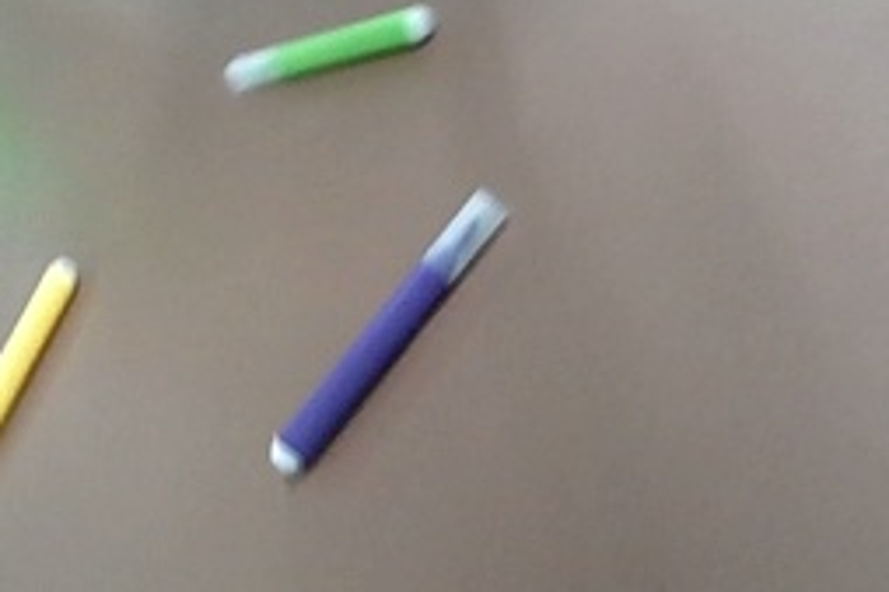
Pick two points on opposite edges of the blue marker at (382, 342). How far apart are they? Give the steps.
True size ≈ 13.4 cm
Edges: (281, 467), (498, 201)
Size in pixels = √((498 - 281)² + (467 - 201)²) = 343 px
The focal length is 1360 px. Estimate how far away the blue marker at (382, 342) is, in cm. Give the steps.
Depth = focal length × true size / size in pixels = 1360 × 13.4 / 343 = 53.1 cm
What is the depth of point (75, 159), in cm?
77.9
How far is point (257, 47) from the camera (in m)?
0.730
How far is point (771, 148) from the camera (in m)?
0.482
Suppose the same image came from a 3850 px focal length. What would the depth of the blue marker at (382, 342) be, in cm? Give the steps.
Depth = focal length × true size / size in pixels = 3850 × 13.4 / 343 = 150.4 cm
